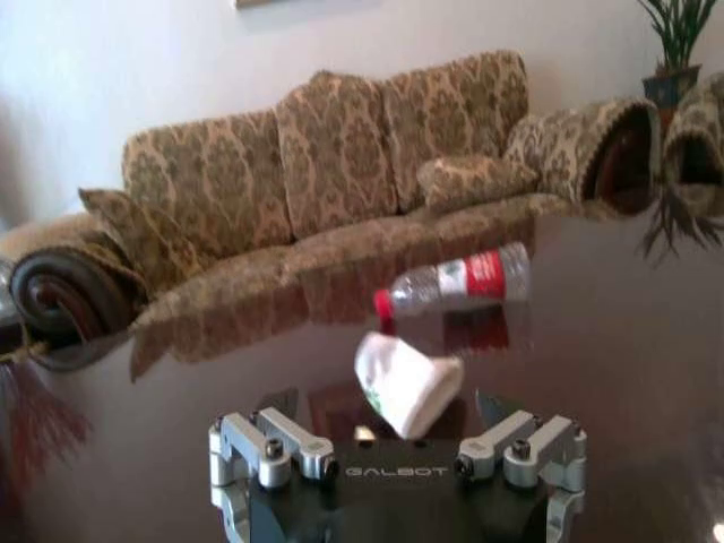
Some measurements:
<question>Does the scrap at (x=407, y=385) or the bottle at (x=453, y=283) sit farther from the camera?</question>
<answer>the bottle</answer>
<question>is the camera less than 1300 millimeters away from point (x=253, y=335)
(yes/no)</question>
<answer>yes</answer>
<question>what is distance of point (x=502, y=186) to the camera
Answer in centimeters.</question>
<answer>about 142.4 centimeters</answer>
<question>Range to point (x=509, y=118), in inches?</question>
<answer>about 72.5 inches</answer>
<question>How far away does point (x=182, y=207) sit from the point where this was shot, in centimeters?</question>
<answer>about 171.2 centimeters</answer>
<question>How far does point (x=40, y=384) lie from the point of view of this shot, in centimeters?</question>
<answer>about 68.0 centimeters</answer>
